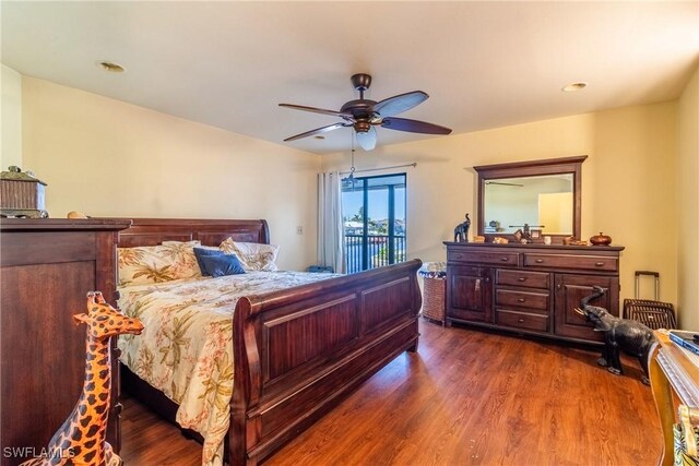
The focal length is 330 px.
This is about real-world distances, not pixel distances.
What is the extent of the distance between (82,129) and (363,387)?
3401 millimetres

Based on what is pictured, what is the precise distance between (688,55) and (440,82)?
5.62ft

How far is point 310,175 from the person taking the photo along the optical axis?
5.67 meters

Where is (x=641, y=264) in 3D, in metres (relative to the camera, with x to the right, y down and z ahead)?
(3.06, 0.33, 3.40)

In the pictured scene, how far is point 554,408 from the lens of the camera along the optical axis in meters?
2.25

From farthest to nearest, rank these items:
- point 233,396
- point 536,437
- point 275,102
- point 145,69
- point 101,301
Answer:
point 275,102 → point 145,69 → point 536,437 → point 233,396 → point 101,301

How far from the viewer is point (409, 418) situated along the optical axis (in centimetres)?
214

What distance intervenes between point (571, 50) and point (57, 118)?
4.17 metres

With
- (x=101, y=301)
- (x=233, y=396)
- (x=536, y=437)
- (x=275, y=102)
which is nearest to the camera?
(x=101, y=301)

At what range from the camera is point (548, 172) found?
3.81 m

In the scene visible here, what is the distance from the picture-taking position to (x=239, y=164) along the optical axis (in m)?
4.45

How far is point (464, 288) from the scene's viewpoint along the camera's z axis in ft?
13.0

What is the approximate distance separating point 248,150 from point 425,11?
3285 mm

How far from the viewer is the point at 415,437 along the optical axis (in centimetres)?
196

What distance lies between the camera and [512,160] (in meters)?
4.08

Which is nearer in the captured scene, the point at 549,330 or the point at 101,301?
the point at 101,301

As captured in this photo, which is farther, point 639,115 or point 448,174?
point 448,174

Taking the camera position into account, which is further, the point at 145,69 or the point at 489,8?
the point at 145,69

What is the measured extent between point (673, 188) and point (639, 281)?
0.98 meters

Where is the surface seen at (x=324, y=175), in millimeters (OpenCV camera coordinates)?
(-417, -983, 5523)

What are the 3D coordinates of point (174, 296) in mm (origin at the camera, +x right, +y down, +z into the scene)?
(-1272, 460, 2361)

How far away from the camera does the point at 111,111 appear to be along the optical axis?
3.19 m

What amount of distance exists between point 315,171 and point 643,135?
436 centimetres
